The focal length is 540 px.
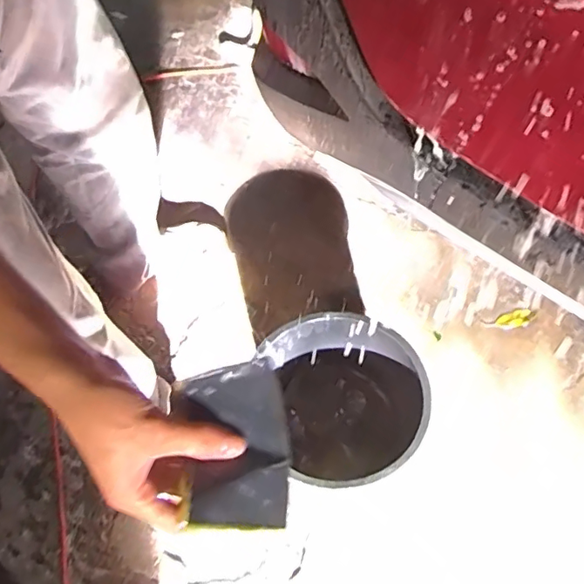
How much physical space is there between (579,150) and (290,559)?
777 mm

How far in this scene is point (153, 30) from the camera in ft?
4.690

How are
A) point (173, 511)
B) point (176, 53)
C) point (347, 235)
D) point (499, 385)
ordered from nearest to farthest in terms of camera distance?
1. point (173, 511)
2. point (499, 385)
3. point (347, 235)
4. point (176, 53)

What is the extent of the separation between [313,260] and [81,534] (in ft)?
2.170

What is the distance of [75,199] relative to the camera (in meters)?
0.895

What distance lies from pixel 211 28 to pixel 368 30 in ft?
3.488

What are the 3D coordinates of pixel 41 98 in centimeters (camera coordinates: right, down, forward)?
(-28.7, -22.2, 61.8)

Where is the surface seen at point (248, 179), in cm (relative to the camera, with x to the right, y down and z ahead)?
(-9.6, -25.1, 121.0)

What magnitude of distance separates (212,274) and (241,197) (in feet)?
0.641

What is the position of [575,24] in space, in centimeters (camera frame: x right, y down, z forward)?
(17.2, -16.2, 33.7)

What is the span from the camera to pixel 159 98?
1.313 m

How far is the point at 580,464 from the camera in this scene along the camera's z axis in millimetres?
938

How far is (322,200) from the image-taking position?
3.881 ft

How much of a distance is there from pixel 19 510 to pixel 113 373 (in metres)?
0.714

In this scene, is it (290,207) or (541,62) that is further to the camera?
(290,207)

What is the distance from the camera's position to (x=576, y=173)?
39.7 centimetres

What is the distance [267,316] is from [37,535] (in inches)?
21.58

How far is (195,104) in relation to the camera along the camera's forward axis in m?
1.307

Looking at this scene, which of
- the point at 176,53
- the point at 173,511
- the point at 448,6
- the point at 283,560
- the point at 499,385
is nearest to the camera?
the point at 173,511

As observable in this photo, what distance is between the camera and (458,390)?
40.51 inches

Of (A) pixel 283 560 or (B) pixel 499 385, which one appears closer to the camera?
(A) pixel 283 560

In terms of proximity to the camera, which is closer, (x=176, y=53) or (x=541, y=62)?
(x=541, y=62)

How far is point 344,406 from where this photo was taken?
0.967 meters
